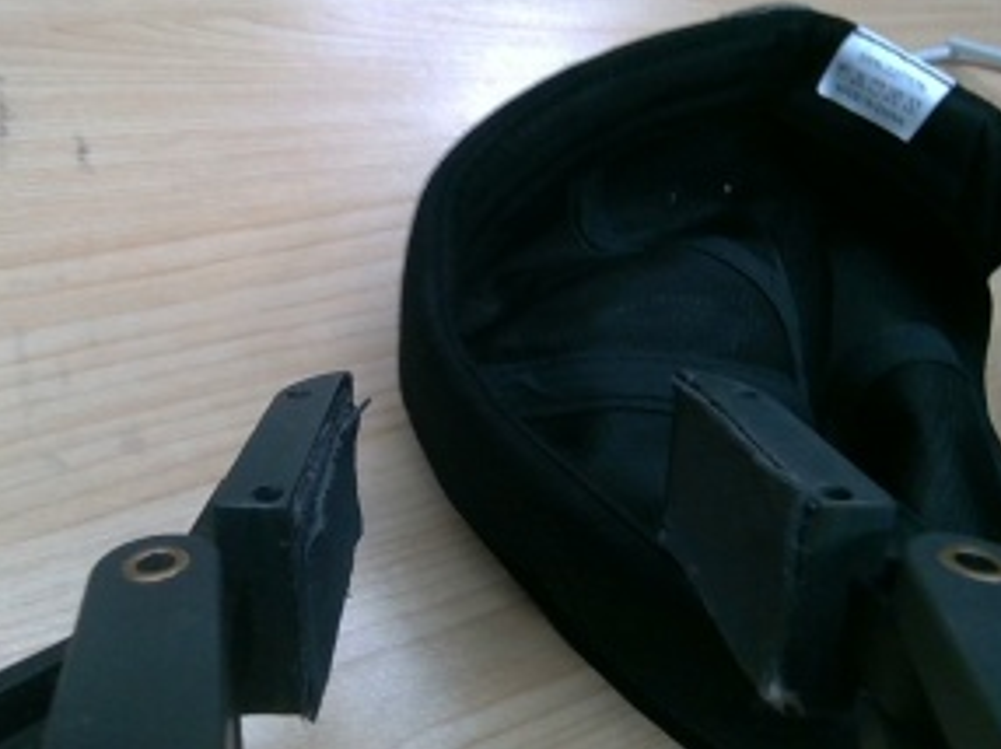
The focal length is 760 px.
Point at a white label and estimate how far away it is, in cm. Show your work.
Pixel: (883, 85)
Edge pixels: (834, 56), (931, 111)
Apparent size = sqrt((931 - 834)^2 + (111 - 56)^2) = 112 px
Actual size: about 2.9 cm
Distance = focal length * actual size / apparent size = 760 * 2.9 / 112 = 19.7 cm
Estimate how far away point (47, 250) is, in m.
0.20
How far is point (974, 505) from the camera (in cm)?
17.1
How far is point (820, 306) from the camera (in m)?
0.22
